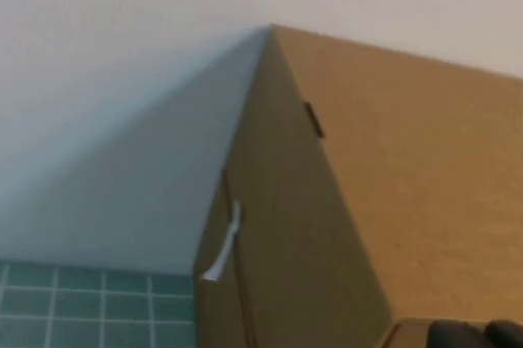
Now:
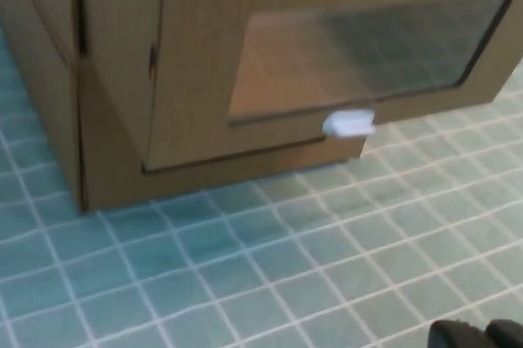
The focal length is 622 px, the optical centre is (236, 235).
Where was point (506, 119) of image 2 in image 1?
out of view
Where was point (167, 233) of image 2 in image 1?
out of view
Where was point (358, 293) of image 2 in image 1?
out of view
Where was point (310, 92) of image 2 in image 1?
out of view
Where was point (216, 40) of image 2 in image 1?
out of view
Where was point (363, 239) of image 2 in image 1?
out of view
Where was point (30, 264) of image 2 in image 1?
out of view
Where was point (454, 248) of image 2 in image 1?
out of view
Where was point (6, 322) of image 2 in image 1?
out of view
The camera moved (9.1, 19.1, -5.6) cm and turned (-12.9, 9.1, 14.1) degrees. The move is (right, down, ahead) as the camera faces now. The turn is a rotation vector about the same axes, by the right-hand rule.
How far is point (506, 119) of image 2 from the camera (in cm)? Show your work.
Match in image 1: out of view, so can't triangulate
Depth by eye ≈ 69.2 cm
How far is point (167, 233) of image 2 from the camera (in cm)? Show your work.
Match in image 1: out of view, so can't triangulate
Depth by eye ≈ 50.4 cm
